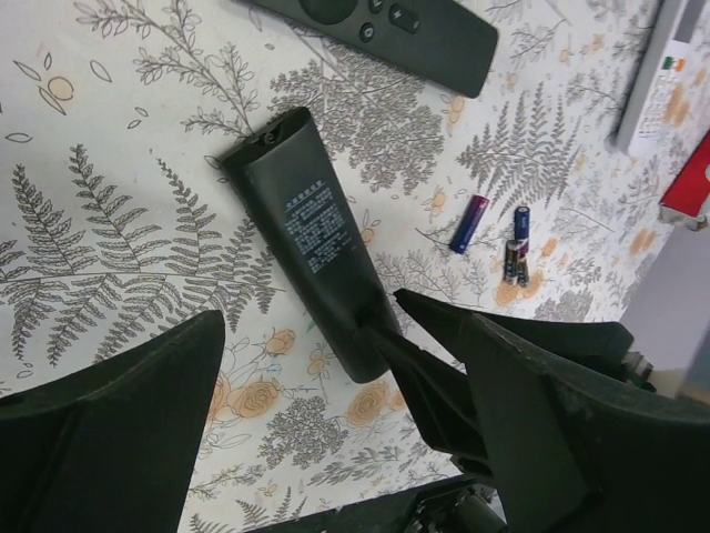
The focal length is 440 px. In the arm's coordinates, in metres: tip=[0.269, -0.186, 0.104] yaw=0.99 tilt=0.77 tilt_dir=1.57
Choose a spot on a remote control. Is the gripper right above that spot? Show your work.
Remote control: at (435, 39)
Going straight down, the gripper lands at: (232, 243)
Offset right in the image ≈ 0.108 m
Offset up in the image ≈ 0.087 m
Image right, in the arm's axes = (cos(yaw), sin(yaw)) = (cos(0.99), sin(0.99)) = (0.549, 0.836)
Image up, in the arm's axes = (-sin(yaw), cos(yaw)) = (-0.836, 0.549)
Move = offset right · image right + offset up · image up = 0.108 · (0.549, 0.836) + 0.087 · (-0.836, 0.549) = (-0.013, 0.138) m
New position = tip + move = (0.269, -0.186) + (-0.013, 0.138) = (0.256, -0.048) m
Distance to move = √((-0.013)² + 0.138²) = 0.139 m
Lined up (within 0.02 m)? 0.139 ≥ 0.02, so no
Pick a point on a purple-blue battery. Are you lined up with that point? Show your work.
Purple-blue battery: at (477, 205)
Going straight down, the gripper lands at: (232, 243)
Offset right in the image ≈ 0.175 m
Offset up in the image ≈ -0.015 m, ignoring height (the point only appears above the landing spot because of the viewpoint)
Image right, in the arm's axes = (cos(yaw), sin(yaw)) = (cos(0.99), sin(0.99)) = (0.549, 0.836)
Image up, in the arm's axes = (-sin(yaw), cos(yaw)) = (-0.836, 0.549)
Move = offset right · image right + offset up · image up = 0.175 · (0.549, 0.836) + (-0.015) · (-0.836, 0.549) = (0.109, 0.138) m
New position = tip + move = (0.269, -0.186) + (0.109, 0.138) = (0.378, -0.048) m
Distance to move = √(0.109² + 0.138²) = 0.176 m
Lined up (within 0.02 m)? 0.176 ≥ 0.02, so no
